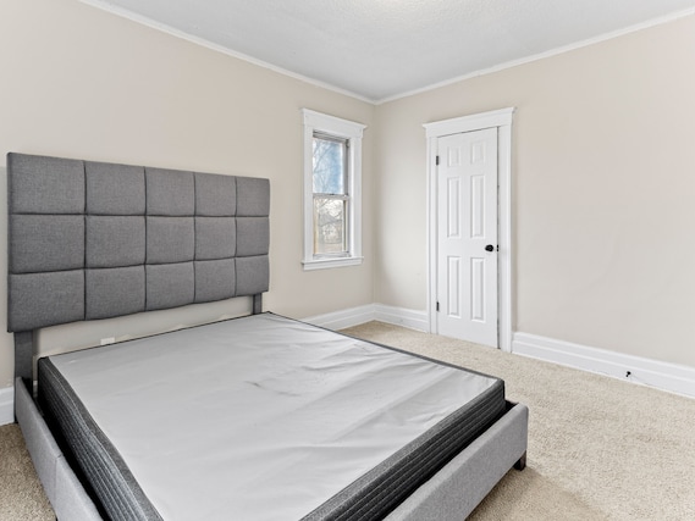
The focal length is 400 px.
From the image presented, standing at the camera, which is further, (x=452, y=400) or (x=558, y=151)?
(x=558, y=151)

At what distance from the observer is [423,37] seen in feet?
9.81

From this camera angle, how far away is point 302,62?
3442 mm

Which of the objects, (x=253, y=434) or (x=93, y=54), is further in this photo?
(x=93, y=54)

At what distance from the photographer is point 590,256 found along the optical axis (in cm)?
314

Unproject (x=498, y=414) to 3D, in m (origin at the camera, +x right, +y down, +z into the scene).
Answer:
(0.67, 0.68, 1.77)

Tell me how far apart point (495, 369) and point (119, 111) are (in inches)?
130

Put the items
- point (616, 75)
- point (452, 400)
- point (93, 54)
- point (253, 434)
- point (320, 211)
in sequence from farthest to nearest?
point (320, 211) > point (616, 75) > point (93, 54) > point (452, 400) > point (253, 434)

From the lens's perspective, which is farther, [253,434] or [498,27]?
[498,27]

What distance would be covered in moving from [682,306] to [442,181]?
7.00 feet

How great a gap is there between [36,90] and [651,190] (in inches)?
160

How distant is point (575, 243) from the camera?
3207 millimetres

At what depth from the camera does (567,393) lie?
107 inches

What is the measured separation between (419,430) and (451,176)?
9.71 feet

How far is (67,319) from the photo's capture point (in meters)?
2.33

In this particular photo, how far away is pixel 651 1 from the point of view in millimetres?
2553

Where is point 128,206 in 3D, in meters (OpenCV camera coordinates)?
(-1.41, -0.35, 2.54)

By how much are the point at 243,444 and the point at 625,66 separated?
3507 mm

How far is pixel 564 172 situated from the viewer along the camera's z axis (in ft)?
10.6

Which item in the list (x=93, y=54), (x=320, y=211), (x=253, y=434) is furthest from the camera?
(x=320, y=211)

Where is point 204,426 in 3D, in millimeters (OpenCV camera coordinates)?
(-519, 603, 1436)

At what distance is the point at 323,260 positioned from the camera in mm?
4053

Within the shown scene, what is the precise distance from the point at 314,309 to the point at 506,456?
8.41 ft
